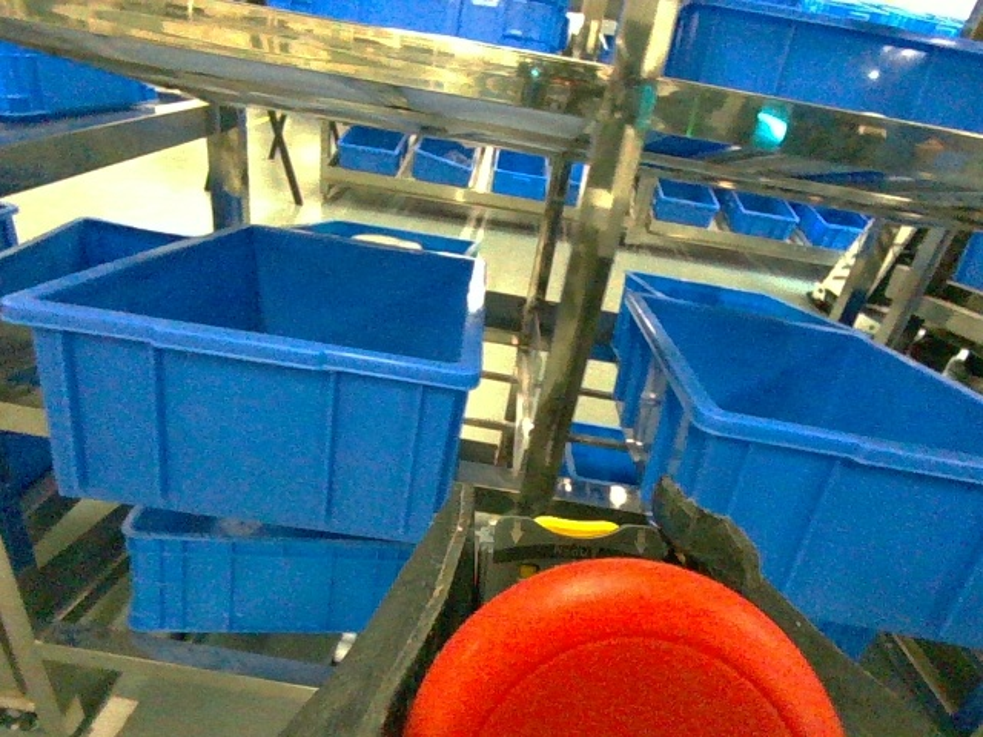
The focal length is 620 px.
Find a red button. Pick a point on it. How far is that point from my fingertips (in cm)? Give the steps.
Where the fingertips would meet: pixel (558, 523), depth ≈ 10.0 cm
Red button: pixel (622, 653), depth ≈ 6.0 cm
Ahead = object depth - fingertip depth = 6.0 - 10.0 = -4.0 cm
Right of the fingertips ≈ 0.3 cm
Down from the fingertips ≈ 0.4 cm
Straight-line distance = √(ahead² + right² + down²) = √((-4.0)² + 0.3² + 0.4²) = 4.0 cm
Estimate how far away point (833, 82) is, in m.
0.843
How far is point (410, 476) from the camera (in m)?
0.507
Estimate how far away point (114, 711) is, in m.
1.068
